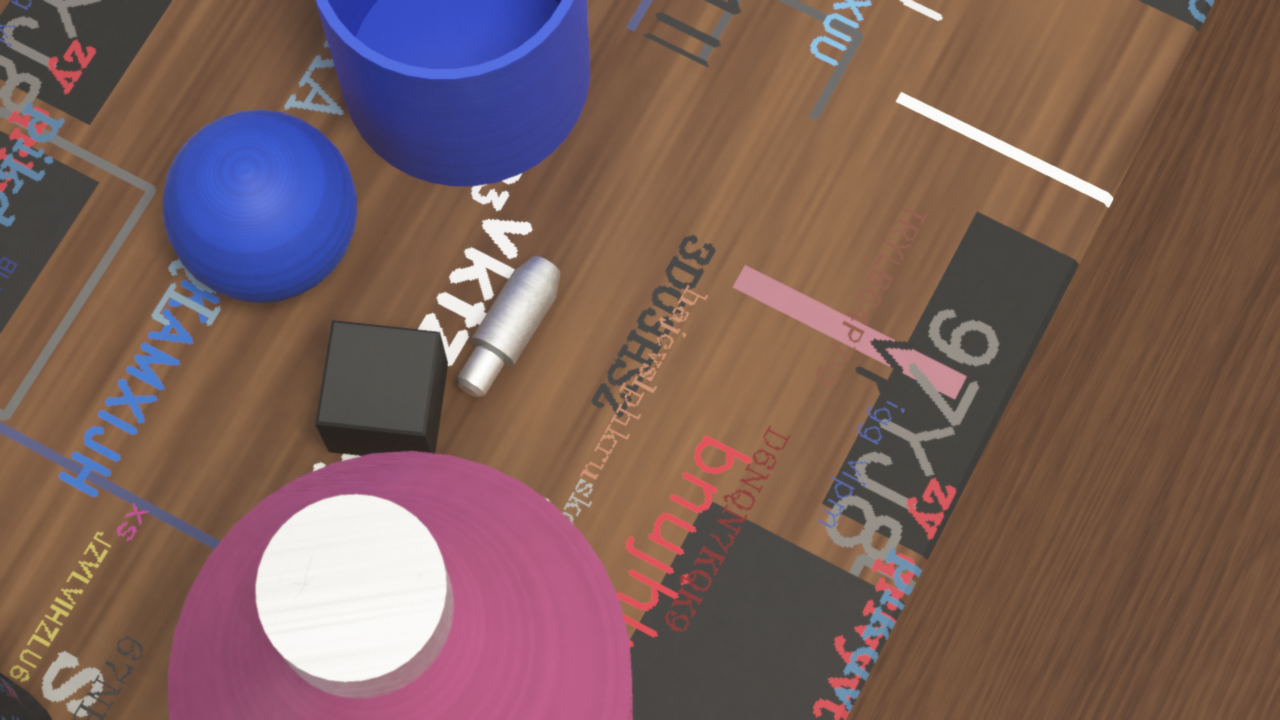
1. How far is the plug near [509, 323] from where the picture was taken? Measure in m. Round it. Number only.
0.70
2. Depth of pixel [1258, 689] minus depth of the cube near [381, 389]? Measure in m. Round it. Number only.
0.81
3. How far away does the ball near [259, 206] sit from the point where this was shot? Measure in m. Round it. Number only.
0.67
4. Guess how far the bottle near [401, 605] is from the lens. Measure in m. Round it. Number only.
0.37
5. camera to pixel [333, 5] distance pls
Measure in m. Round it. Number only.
0.69
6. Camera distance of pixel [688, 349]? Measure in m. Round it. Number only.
0.71
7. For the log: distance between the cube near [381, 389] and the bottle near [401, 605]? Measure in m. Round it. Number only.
0.31
